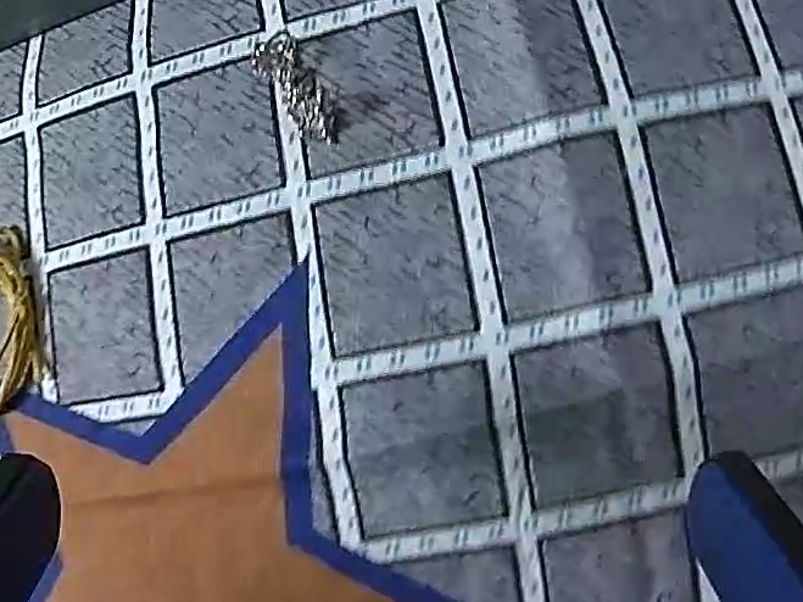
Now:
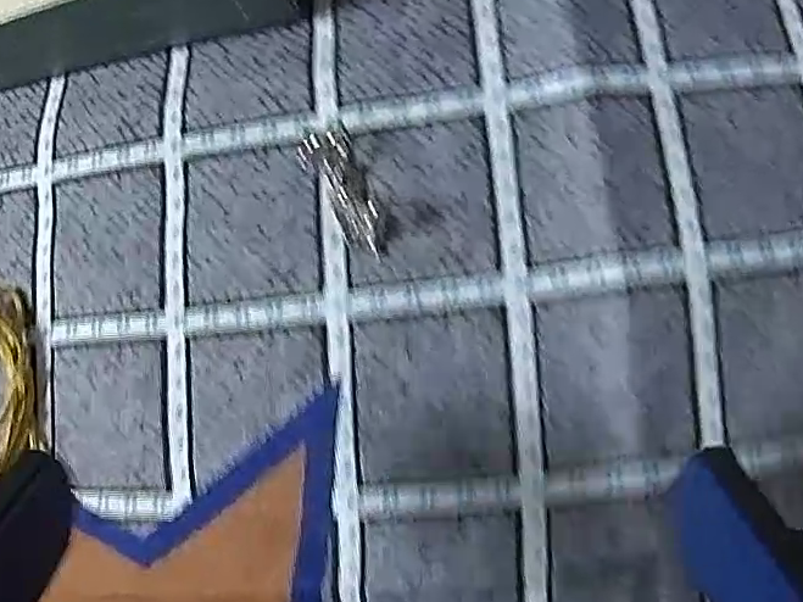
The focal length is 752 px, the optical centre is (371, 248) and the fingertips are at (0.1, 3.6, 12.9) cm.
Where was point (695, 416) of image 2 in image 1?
[642, 257]
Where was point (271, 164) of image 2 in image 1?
[230, 78]
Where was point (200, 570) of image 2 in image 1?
[194, 461]
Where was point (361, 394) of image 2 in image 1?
[327, 270]
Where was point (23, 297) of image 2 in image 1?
[19, 234]
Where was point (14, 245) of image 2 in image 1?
[7, 189]
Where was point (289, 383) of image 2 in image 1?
[262, 270]
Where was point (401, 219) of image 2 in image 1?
[349, 111]
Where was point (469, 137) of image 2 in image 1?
[404, 31]
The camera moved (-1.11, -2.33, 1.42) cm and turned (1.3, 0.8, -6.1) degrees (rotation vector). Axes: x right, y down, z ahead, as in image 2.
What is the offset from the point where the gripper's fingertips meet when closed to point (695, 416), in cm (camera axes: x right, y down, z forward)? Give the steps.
Match in image 1: (642, 257)
Lens distortion: too large to triangulate
Depth by eye ≈ 14.2 cm
Right of the camera ≈ 6.7 cm
Down from the camera ≈ 3.4 cm
From the fingertips = (right, down, depth) - fingertips = (6.7, 3.4, 14.2) - (0.1, 3.6, 12.9) = (6.6, -0.2, 1.3) cm
If I closed now, would that point be between the fingertips? no
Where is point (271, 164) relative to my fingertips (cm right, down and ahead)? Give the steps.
Match in image 1: (230, 78)
Lens distortion: small
Corrected for the turn = (230, 78) rotated by (-1.3, -0.8, 6.1) degrees = (238, 81)
Parallax in y = 81 - 164 = -83 px
Pixels from centre = 81 - 248 = -167 px
Depth = (focal length · move down - pixels from centre · move ahead) / parallax = (752 · (-2.33) - (-167) · 1.42) / (-83) = (-1752.16 - (-237.14)) / (-83) = -1515.02 / (-83) = 18.3 cm
Right of the camera = (x - centre x) · depth / focal length = (271 - 371) · 18.3 / 752 = -2.4 cm
Down from the camera = (y - centre y) · depth / focal length = (164 - 248) · 18.3 / 752 = -2.0 cm
From the fingertips = (right, down, depth) - fingertips = (-2.4, -2.0, 18.3) - (0.1, 3.6, 12.9) = (-2.5, -5.6, 5.4) cm
If I closed now, would that point be between the fingertips? no
